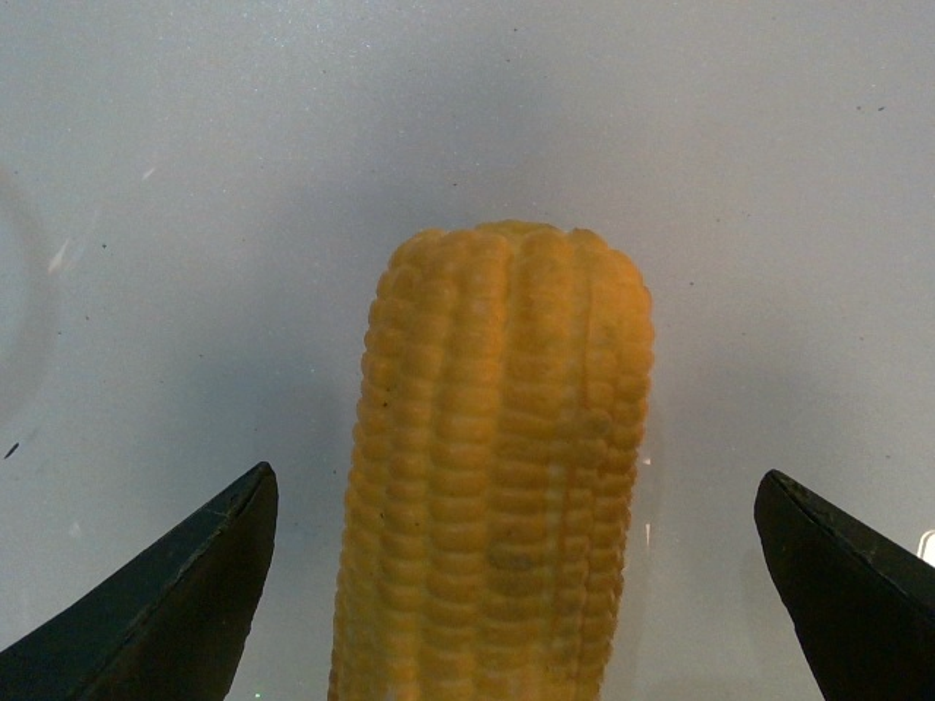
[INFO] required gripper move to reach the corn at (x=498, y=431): Left by 3 millimeters; up by 18 millimeters; back by 7 millimeters
